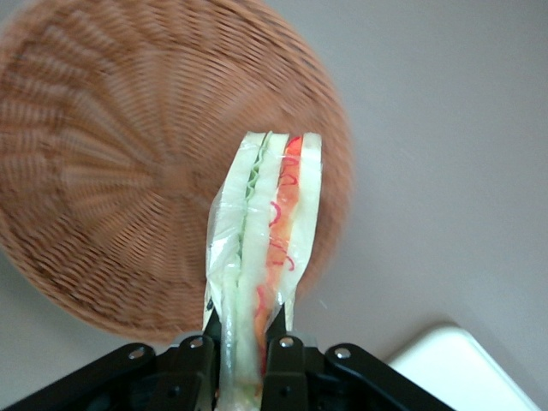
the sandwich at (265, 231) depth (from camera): 135 mm.
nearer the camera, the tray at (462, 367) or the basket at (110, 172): The basket.
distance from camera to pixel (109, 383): 95 mm.
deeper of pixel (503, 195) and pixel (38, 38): Pixel (503, 195).
